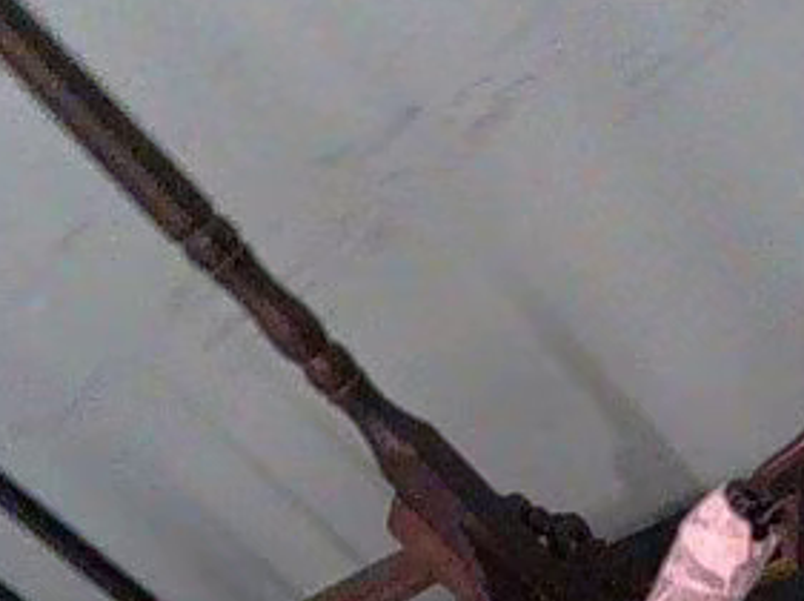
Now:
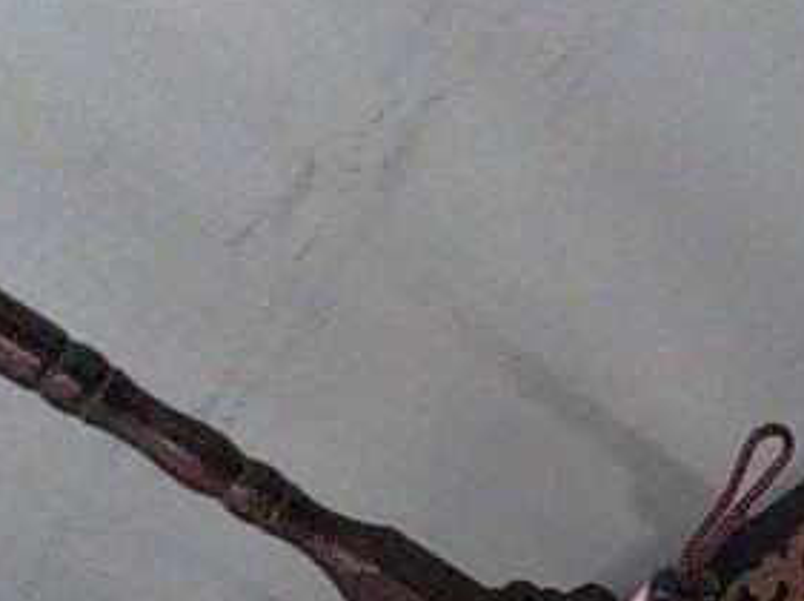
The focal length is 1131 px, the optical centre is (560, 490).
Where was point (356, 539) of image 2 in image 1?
[400, 427]
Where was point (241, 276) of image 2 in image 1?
[326, 190]
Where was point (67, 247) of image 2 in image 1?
[180, 130]
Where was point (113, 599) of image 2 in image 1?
[130, 450]
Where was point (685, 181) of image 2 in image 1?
[723, 196]
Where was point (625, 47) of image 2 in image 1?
[700, 73]
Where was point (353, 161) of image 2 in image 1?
[448, 115]
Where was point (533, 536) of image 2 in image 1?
[520, 474]
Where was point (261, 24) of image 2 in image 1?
out of view
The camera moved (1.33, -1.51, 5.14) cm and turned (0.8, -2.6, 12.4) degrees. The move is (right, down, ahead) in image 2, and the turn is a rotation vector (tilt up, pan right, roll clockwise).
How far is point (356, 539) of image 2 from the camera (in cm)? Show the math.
Match in image 1: (400, 427)
Lens distortion: small
Without the rotation = (400, 427) rotated by (-0.8, 2.6, -12.4) degrees = (444, 473)
Disparity in x = 444 - 356 = 88 px
Pixels from centre = 444 - 560 = -116 px
Depth = (focal length × move right - pixels from centre × move ahead) / disparity = (1131 × 1.33 - (-116) × 5.14) / 88 = (1504.23 - (-596.24)) / 88 = 2100.47 / 88 = 23.9 cm
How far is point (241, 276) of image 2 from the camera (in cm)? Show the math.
Match in image 1: (326, 190)
Lens distortion: small
Without the rotation = (326, 190) rotated by (-0.8, 2.6, -12.4) degrees = (323, 260)
Disparity in x = 323 - 241 = 82 px
Pixels from centre = 323 - 560 = -237 px
Depth = (focal length × move right - pixels from centre × move ahead) / disparity = (1131 × 1.33 - (-237) × 5.14) / 82 = (1504.23 - (-1218.18)) / 82 = 2722.41 / 82 = 33.2 cm
